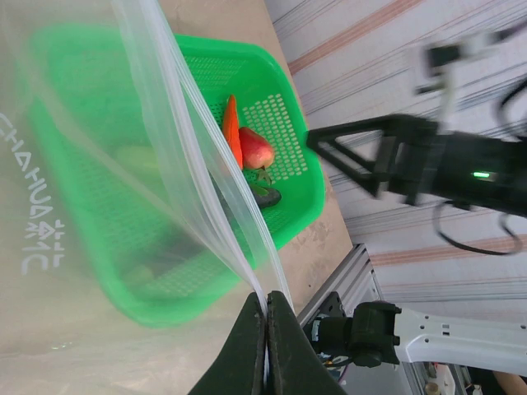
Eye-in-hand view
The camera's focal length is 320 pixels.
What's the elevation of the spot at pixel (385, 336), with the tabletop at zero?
around 142 mm
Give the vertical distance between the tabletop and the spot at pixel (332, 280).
around 0 mm
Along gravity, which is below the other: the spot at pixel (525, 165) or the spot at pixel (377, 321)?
the spot at pixel (377, 321)
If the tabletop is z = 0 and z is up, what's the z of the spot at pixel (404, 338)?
around 164 mm
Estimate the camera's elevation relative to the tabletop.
around 338 mm
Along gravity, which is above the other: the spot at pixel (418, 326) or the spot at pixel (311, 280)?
the spot at pixel (418, 326)
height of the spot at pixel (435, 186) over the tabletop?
around 285 mm
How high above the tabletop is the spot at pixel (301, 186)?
around 68 mm
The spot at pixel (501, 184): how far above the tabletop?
around 327 mm
